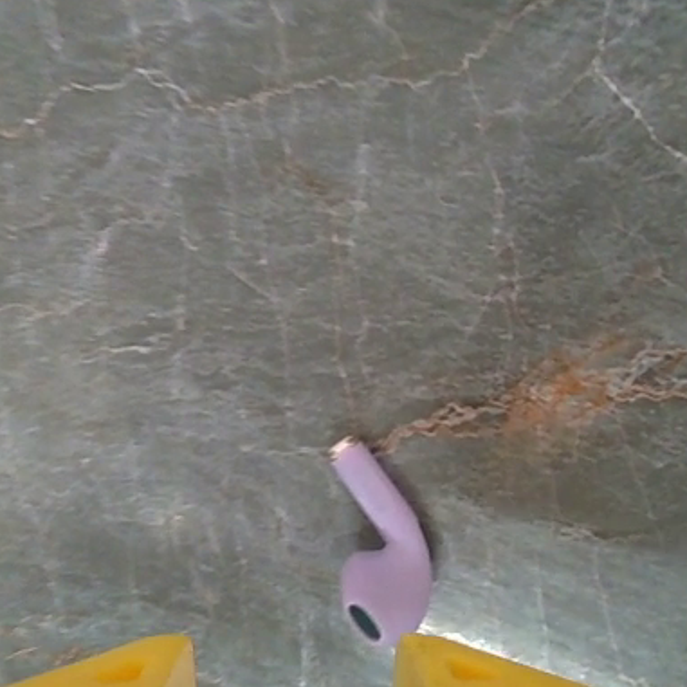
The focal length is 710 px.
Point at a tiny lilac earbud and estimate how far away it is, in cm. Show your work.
Position in the image: (386, 585)
Endpoints: (377, 462), (391, 645)
Apparent size = sqrt((391 - 377)^2 + (645 - 462)^2) = 184 px
True size: about 2.8 cm
Depth = focal length * true size / apparent size = 710 * 2.8 / 184 = 10.8 cm
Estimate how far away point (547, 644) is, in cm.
11.4
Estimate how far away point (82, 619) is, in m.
0.151
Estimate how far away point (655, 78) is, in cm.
8.9
